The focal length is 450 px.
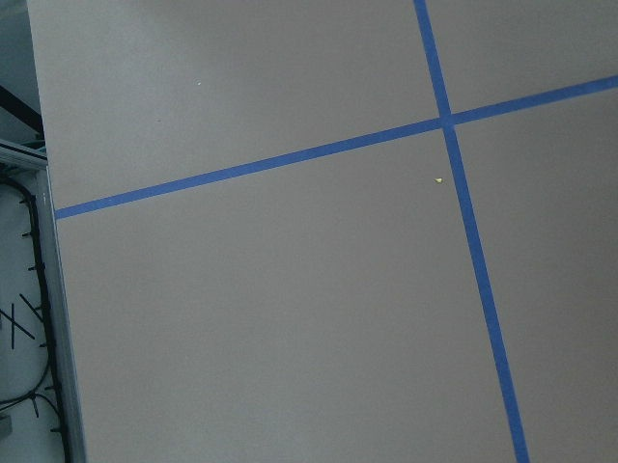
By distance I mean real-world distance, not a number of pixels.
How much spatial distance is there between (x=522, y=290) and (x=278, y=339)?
0.701ft

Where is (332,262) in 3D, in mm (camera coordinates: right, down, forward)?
(21, 26, 404)

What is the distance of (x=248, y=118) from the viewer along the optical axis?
42.9cm

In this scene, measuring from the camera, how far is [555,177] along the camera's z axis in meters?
0.37

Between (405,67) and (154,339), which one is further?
(154,339)

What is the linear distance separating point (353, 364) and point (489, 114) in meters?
0.25

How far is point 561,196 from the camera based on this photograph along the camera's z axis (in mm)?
371

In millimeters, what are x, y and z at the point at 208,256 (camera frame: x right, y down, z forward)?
(-96, 21, 427)

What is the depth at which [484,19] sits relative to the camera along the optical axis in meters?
0.39

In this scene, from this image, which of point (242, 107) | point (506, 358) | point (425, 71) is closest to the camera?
point (506, 358)

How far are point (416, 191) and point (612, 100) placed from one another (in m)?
0.17

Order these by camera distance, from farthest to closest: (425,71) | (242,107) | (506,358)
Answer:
(242,107), (425,71), (506,358)

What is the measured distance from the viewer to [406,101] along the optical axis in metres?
0.40

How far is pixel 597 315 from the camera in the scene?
14.17 inches

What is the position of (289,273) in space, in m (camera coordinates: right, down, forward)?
(-0.019, 0.036, 0.411)

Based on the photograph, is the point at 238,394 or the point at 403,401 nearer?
the point at 403,401

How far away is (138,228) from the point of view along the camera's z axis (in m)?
0.44

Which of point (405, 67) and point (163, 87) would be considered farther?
point (163, 87)

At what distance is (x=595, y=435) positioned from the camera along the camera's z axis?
0.35 m

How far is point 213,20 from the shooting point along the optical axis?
17.45 inches

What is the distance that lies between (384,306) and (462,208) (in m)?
0.11

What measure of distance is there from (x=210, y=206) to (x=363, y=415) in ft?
0.77

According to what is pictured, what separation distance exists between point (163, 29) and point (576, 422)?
0.52 meters
